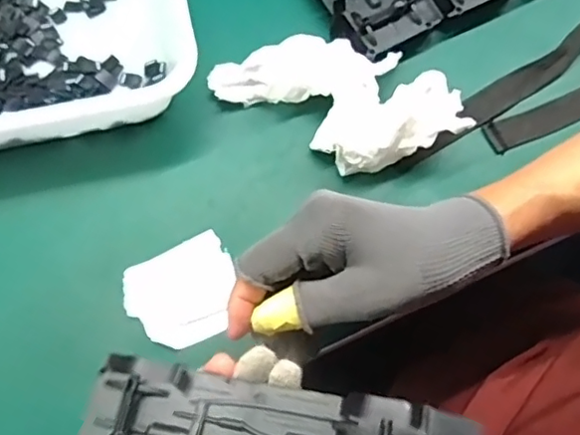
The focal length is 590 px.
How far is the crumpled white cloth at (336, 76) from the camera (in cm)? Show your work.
Edge pixels: (208, 76), (474, 125)
Physical size ≈ 20.4 cm
Apparent size = √((474 - 208)² + (125 - 76)²) = 270 px
Depth = focal length × physical size / apparent size = 590 × 20.4 / 270 = 44.6 cm
